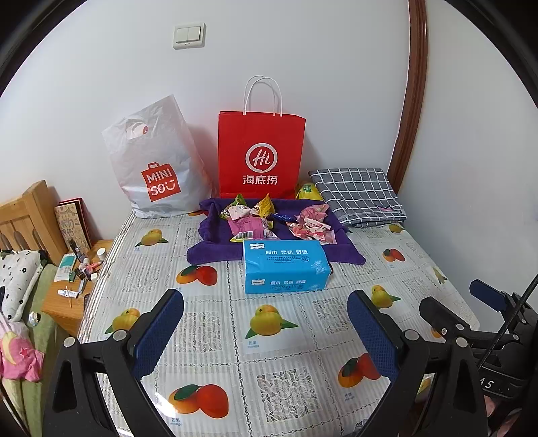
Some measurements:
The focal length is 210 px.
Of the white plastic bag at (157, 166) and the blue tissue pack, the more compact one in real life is the blue tissue pack.
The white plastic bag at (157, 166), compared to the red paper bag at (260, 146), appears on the left side in the image.
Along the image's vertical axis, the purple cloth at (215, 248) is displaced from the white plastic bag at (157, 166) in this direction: down.
